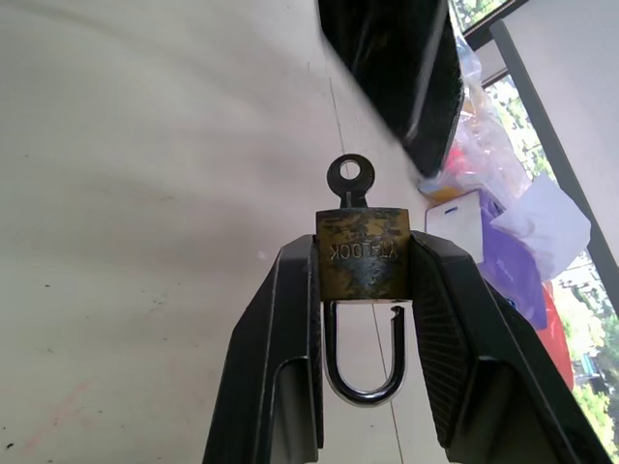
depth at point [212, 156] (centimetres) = 22.4
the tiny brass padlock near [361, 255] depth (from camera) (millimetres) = 92
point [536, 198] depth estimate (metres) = 0.375
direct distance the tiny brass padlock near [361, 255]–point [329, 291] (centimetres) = 1.2
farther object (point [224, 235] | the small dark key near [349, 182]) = point [224, 235]
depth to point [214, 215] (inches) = 8.1
